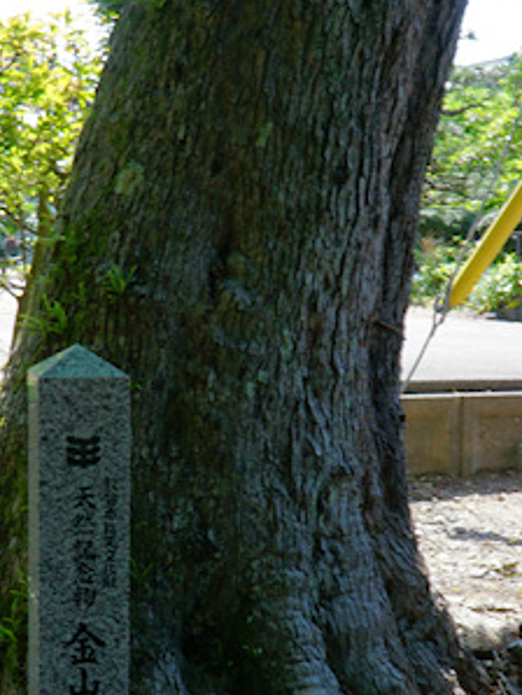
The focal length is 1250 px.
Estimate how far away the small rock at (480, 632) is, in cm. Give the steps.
Edge pixels: (454, 608), (493, 657)
Physical size ≈ 27.1 cm
Apparent size = √((493 - 454)² + (657 - 608)²) = 63 px
Depth = focal length · physical size / apparent size = 1250 · 27.1 / 63 = 537.7 cm
